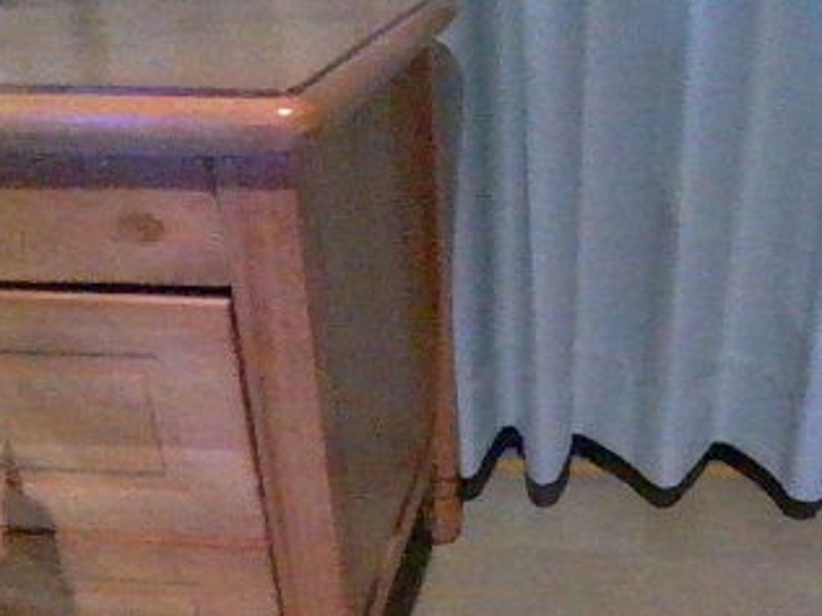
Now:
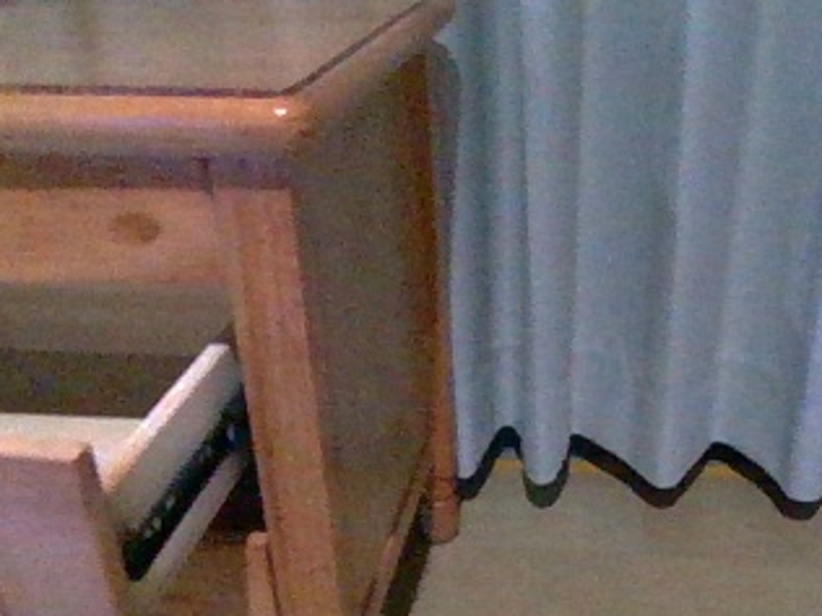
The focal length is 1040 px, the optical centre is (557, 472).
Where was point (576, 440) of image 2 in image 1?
[578, 440]
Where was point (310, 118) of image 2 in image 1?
[314, 118]
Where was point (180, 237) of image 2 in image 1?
[185, 238]
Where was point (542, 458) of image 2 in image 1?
[544, 458]
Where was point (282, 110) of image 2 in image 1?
[286, 110]
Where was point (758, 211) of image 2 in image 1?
[760, 211]
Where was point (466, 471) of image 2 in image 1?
[468, 471]
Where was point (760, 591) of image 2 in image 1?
[762, 591]
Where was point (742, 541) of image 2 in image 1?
[744, 541]
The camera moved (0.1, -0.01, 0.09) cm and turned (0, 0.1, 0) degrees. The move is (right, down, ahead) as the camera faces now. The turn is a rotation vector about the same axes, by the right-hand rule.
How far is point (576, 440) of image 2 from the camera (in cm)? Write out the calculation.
In image 1: (578, 440)
Lens distortion: small
With the camera's turn undone = (578, 440) rotated by (0, -0.1, 0) degrees = (576, 440)
Disparity in x = 576 − 576 = 0 px, too small to triangulate
Depth by eye ≈ 118.3 cm
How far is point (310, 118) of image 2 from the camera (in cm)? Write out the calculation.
In image 1: (314, 118)
Lens distortion: small
With the camera's turn undone = (314, 118) rotated by (0, -0.1, 0) degrees = (312, 118)
Disparity in x = 312 − 310 = 2 px, too small to triangulate
Depth by eye ≈ 47.5 cm
